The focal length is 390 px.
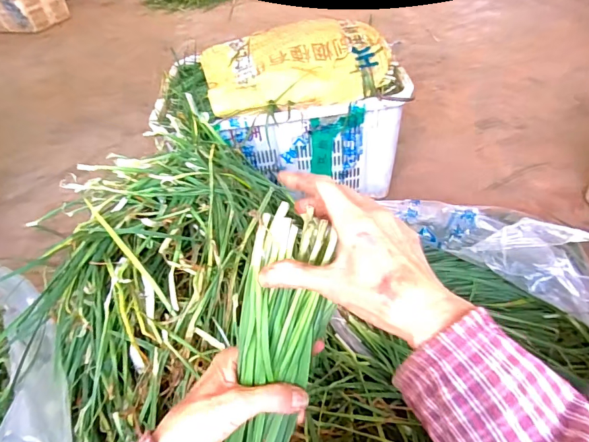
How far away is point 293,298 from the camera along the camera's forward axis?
31.5cm

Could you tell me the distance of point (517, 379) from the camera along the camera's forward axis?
0.726 ft

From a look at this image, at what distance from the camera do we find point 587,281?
78.4 centimetres

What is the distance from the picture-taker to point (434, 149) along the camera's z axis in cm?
145.2

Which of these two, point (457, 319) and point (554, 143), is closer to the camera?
point (457, 319)

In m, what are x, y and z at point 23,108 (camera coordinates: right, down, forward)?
(-1.202, -0.497, 1.727)

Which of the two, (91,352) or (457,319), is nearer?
(457,319)

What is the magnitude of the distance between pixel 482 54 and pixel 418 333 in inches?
93.41

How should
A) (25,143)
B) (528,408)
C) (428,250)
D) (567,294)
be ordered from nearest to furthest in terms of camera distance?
1. (528,408)
2. (567,294)
3. (428,250)
4. (25,143)

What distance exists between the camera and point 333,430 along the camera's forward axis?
61.9 centimetres

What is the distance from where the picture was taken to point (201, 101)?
38.07 inches

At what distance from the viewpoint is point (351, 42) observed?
103.0cm

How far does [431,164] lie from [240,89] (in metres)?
0.786

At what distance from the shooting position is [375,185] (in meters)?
1.213

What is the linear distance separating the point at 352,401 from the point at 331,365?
70 millimetres

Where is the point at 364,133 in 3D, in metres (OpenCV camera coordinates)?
(0.190, -0.239, 1.059)

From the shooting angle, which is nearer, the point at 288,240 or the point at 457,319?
the point at 457,319

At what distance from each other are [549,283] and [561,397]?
63.8cm

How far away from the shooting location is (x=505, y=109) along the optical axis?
173.7 centimetres

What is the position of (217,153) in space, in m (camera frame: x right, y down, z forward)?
(-0.155, -0.136, 0.782)

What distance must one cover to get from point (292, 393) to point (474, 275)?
0.684m

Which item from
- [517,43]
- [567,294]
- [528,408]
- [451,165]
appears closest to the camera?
[528,408]

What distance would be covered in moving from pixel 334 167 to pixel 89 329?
29.37 inches
